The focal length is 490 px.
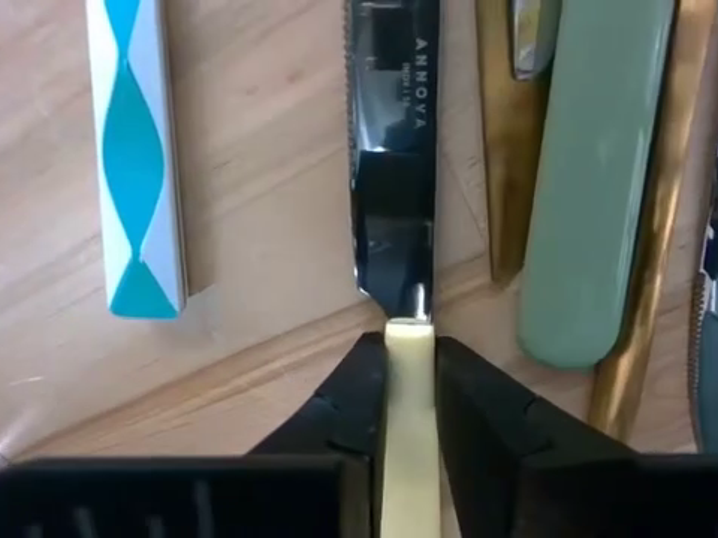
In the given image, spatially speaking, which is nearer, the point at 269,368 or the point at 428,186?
the point at 428,186

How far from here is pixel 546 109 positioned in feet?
0.27

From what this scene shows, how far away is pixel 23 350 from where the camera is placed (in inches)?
4.55

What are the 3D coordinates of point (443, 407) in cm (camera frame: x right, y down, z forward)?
(1.6, 2.6, 9.1)

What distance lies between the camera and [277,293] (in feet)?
0.34

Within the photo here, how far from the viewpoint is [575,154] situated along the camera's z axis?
7.9 cm

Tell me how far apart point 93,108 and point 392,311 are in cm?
6.7

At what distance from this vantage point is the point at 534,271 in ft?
0.29

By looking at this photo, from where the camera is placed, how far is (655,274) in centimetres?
8.9

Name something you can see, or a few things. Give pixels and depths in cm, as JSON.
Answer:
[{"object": "teal-and-white patterned handle", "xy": [135, 150], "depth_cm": 8.3}, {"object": "gold utensil", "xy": [666, 224], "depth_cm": 8.6}, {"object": "knife", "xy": [392, 150], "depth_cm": 8.3}, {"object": "pale green handle", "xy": [591, 196], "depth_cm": 8.1}]

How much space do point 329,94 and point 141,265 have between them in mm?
47

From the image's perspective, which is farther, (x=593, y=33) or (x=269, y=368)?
(x=269, y=368)

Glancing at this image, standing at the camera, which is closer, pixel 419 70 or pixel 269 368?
pixel 419 70

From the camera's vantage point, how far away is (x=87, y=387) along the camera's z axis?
0.12 meters

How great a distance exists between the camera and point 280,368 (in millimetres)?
111

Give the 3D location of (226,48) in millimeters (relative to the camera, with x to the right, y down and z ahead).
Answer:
(-23, -38, 83)

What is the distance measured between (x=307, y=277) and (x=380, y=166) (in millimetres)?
29

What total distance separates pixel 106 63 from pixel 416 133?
0.169ft
